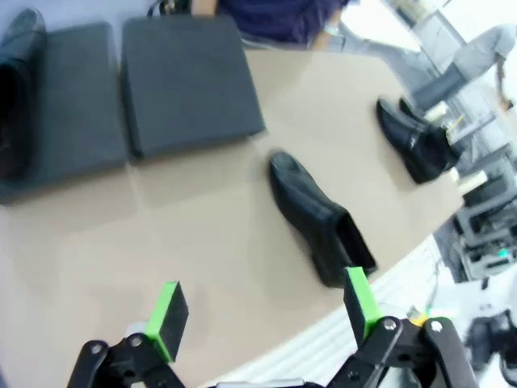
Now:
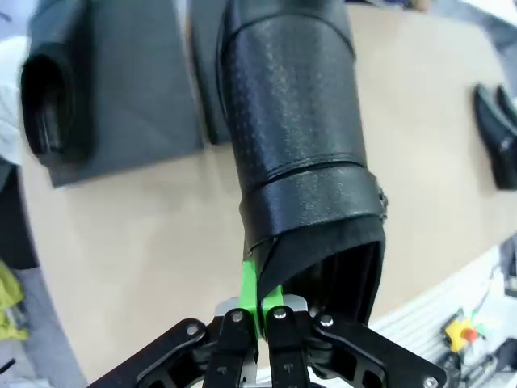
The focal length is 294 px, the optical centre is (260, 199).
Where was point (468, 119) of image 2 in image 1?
[374, 128]
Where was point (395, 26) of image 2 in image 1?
[294, 60]
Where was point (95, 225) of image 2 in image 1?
[36, 243]
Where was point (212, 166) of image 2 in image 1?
[139, 184]
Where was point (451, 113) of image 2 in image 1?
[355, 125]
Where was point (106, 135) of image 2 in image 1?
[47, 150]
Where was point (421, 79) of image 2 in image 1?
[322, 100]
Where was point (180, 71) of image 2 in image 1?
[110, 96]
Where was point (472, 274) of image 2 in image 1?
[415, 274]
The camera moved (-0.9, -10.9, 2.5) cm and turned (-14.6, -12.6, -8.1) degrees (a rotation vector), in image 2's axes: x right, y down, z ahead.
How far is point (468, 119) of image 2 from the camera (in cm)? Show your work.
Match in image 1: (374, 128)
Lens distortion: too large to triangulate
Depth ≈ 54.9 cm
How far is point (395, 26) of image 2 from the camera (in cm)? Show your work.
Match in image 1: (294, 60)
Lens distortion: too large to triangulate
Depth ≈ 51.0 cm
